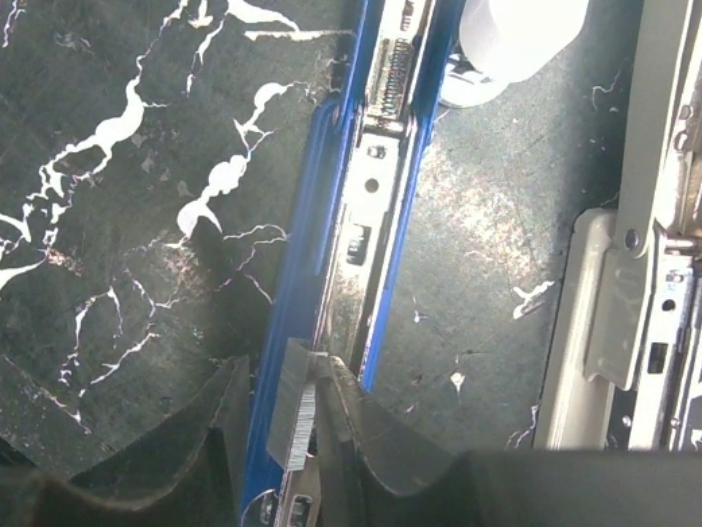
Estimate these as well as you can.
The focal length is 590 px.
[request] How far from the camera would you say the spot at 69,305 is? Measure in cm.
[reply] 17.2 cm
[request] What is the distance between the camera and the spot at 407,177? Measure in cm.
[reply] 15.0 cm
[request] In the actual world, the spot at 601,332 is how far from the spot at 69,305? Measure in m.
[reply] 0.161 m
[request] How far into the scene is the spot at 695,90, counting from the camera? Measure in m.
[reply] 0.167 m
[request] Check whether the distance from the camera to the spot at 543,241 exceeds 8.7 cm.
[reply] Yep
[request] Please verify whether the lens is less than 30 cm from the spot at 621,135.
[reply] Yep
